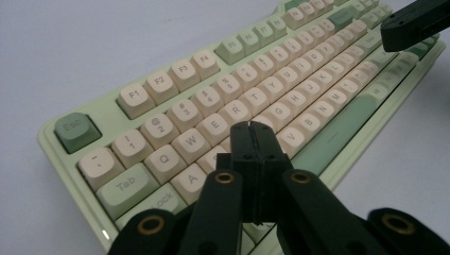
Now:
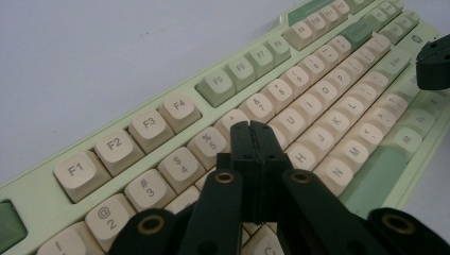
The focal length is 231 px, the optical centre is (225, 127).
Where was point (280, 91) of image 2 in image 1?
[279, 55]
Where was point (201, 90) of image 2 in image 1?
[219, 53]
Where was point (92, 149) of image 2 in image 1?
[143, 84]
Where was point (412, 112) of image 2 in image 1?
[382, 74]
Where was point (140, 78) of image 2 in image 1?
[166, 51]
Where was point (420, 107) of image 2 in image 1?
[389, 71]
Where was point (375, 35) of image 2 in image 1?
[355, 21]
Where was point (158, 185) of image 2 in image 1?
[192, 108]
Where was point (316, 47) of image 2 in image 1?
[307, 27]
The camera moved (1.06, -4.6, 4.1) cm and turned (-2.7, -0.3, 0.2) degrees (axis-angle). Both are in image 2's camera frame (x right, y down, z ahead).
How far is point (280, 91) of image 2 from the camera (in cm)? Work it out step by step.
Match in image 1: (279, 55)
Lens distortion: small
With the camera's turn undone = (279, 55) rotated by (2.7, 0.3, -0.2) degrees = (281, 43)
Parallax in y = 43 − 91 = -48 px
Pixels from centre = 43 − 127 = -84 px
Depth = (focal length × move down − pixels from centre × move ahead) / parallax = (231 × (-4.6) − (-84) × 4.1) / (-48) = (-1062.6 − (-344.4)) / (-48) = -718.2 / (-48) = 15.0 cm
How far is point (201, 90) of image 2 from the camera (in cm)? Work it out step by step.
Match in image 1: (219, 53)
Lens distortion: small
With the camera's turn undone = (219, 53) rotated by (2.7, 0.3, -0.2) degrees = (220, 41)
Parallax in y = 41 − 90 = -49 px
Pixels from centre = 41 − 127 = -86 px
Depth = (focal length × move down − pixels from centre × move ahead) / parallax = (231 × (-4.6) − (-86) × 4.1) / (-49) = (-1062.6 − (-352.6)) / (-49) = -710 / (-49) = 14.5 cm
